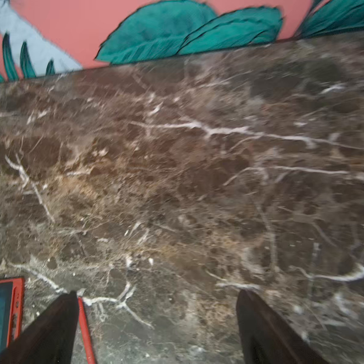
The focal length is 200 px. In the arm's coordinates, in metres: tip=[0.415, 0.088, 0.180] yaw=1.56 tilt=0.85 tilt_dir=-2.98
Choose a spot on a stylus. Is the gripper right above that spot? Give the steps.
Stylus: pixel (85, 330)
Where the gripper would land: (182, 282)
Gap right in the image ~ -0.122 m
Gap up in the image ~ -0.052 m
Image right, in the arm's axes = (cos(yaw), sin(yaw)) = (cos(1.56), sin(1.56)) = (0.011, 1.000)
Image up, in the arm's axes = (-sin(yaw), cos(yaw)) = (-1.000, 0.011)
Move = gap right * image right + gap up * image up = -0.122 * (0.011, 1.000) + (-0.052) * (-1.000, 0.011) = (0.051, -0.123) m
Target = tip + move = (0.415, 0.088) + (0.051, -0.123) = (0.466, -0.035) m
Length of the move = sqrt(0.051**2 + (-0.123)**2) = 0.133 m
Lined up (within 0.02 m)? 0.133 >= 0.02, so no
